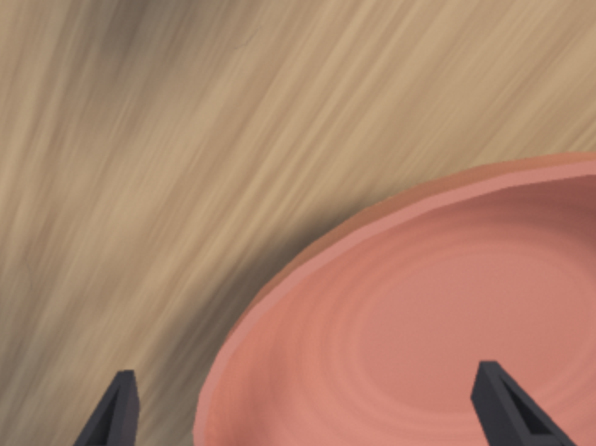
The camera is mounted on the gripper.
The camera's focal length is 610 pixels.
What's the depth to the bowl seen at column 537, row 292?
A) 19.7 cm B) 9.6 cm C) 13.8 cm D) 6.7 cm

A

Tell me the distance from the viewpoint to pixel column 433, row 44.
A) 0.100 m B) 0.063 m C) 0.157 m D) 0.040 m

C

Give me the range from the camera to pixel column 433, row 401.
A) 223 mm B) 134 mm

A

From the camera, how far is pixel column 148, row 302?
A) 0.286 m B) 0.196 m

B

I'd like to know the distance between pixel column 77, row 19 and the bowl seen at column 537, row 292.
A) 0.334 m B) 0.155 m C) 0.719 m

B

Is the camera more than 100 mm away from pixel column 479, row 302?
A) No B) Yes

B

